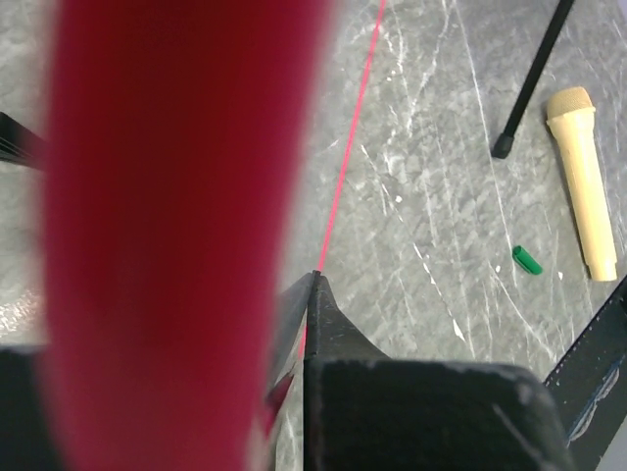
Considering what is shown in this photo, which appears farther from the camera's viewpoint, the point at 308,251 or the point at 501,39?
the point at 501,39

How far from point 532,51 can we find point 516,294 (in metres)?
0.318

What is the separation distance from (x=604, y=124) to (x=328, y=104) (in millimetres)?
449

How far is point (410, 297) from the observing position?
35.2 centimetres

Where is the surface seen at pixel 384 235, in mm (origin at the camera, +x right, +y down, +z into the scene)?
(66, -2, 348)

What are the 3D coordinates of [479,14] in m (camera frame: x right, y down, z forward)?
(0.201, -0.267, 0.454)

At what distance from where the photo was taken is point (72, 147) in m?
0.166

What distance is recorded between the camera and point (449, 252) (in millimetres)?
379

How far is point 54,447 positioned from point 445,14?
1.668ft

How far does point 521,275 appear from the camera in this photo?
42.0 centimetres

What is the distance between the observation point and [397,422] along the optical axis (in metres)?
0.032

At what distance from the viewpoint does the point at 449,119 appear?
1.331 feet

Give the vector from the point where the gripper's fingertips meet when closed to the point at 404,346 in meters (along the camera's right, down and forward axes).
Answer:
(0.088, 0.079, 0.192)

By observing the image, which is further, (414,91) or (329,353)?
(414,91)

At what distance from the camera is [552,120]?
460 mm

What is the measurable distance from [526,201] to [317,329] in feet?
1.421

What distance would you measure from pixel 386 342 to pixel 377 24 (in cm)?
30.9

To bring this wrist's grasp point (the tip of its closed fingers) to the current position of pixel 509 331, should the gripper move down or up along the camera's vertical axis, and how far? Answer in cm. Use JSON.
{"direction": "down", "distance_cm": 8.0}

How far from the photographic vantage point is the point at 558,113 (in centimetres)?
45.2

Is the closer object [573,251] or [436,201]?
[436,201]

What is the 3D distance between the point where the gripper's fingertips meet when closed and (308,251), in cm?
16.4

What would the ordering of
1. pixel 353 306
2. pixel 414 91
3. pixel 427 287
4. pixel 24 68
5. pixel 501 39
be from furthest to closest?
pixel 501 39, pixel 414 91, pixel 427 287, pixel 353 306, pixel 24 68

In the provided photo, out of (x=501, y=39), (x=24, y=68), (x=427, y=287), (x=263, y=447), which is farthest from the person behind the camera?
(x=501, y=39)

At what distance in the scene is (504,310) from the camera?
0.401m

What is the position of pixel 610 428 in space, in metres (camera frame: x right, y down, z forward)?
(0.349, 0.222, 0.444)

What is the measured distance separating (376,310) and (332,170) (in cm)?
12.8

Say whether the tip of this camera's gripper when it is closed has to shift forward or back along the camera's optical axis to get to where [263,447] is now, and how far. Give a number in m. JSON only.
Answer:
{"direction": "back", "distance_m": 0.076}
